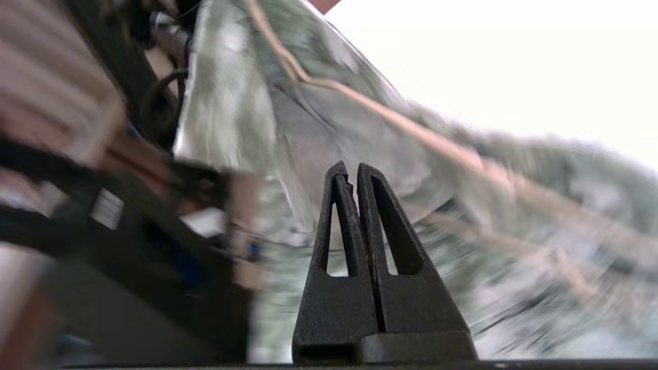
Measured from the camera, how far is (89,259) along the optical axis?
0.299 m

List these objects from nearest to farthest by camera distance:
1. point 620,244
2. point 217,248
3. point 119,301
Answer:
point 620,244
point 119,301
point 217,248

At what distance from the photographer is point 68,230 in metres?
0.294

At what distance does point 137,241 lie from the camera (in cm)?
36.6

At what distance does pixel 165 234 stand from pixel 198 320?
0.116 m

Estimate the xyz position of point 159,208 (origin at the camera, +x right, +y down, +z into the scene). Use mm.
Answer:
(-212, 27, 412)

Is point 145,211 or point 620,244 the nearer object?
point 620,244

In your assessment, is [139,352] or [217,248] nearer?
[139,352]

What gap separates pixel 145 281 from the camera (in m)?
0.354

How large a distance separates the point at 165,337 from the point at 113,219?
0.147m

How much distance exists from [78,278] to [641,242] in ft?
1.467

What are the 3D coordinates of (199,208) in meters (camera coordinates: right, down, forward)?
(-0.242, 0.040, 0.621)

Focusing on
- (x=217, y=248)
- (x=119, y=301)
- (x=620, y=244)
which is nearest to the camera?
(x=620, y=244)

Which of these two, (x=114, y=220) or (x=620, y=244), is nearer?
(x=620, y=244)

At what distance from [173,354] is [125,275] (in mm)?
133

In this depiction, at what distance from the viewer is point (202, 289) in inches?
17.94

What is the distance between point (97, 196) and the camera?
1.092 ft

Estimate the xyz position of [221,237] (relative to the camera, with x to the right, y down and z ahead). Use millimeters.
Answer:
(-187, 87, 574)

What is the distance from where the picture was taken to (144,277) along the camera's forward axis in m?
0.356

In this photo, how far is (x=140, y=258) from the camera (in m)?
0.360

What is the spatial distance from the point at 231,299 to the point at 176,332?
0.426 feet

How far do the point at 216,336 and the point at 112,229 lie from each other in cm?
20.0

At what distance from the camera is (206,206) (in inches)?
24.65
